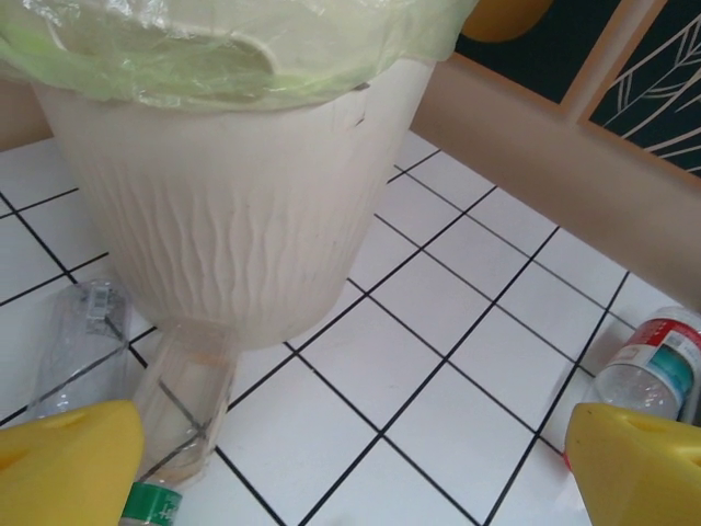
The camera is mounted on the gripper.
Camera-wise, the surface at (204, 187) or the surface at (615, 232), which is closer?
The surface at (204, 187), I think.

is the camera less than 20 inches away from the surface at (66, 388)
(yes/no)
yes

closer to camera: the surface at (399, 450) or the surface at (346, 182)?
It's the surface at (346, 182).

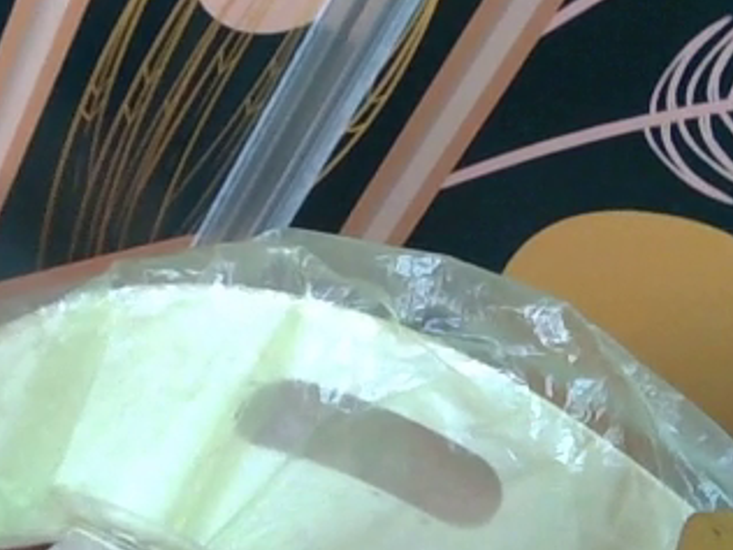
Camera-wise, the surface at (455, 172) or the surface at (585, 451), which is closer?
The surface at (585, 451), I think.

is the camera less than 20 inches away from the surface at (597, 418)
(yes/no)
yes

closer to camera: the surface at (483, 530) or the surface at (397, 40)?
It's the surface at (483, 530).

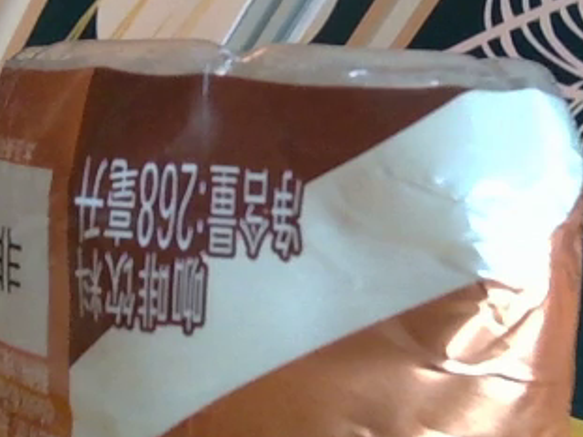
is the camera less than 1 inch away from the surface at (293, 158)
(yes/no)
no

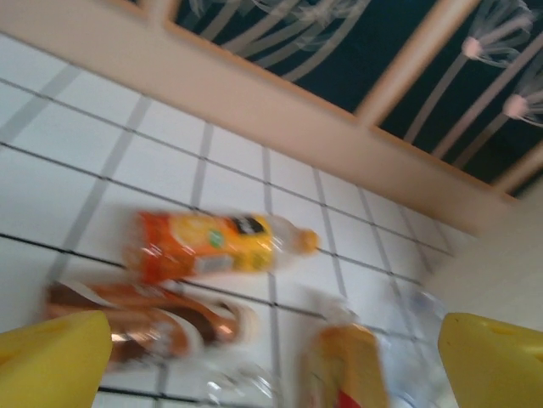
is the camera less than 5.5 inches away from the surface at (37, 207)
(yes/no)
no

